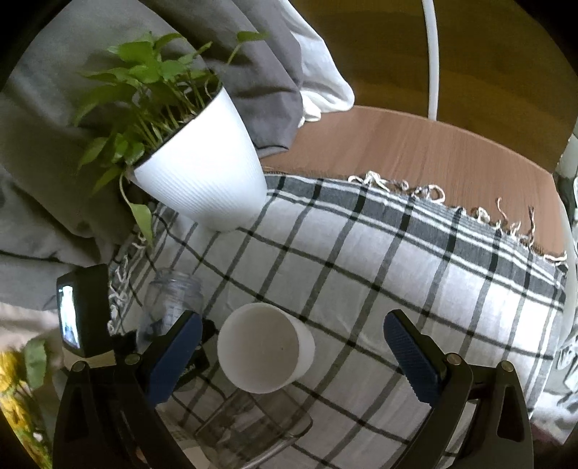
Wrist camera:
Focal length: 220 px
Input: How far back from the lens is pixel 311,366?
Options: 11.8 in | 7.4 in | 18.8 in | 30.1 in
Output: 7.4 in
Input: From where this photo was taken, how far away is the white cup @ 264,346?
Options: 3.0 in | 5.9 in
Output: 5.9 in
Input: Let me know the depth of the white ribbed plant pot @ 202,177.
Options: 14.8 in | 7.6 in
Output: 7.6 in
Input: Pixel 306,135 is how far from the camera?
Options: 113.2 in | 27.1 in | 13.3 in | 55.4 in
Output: 13.3 in
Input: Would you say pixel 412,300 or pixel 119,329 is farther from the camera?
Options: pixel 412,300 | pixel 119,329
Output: pixel 119,329
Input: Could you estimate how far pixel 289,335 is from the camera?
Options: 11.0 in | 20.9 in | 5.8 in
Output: 5.8 in
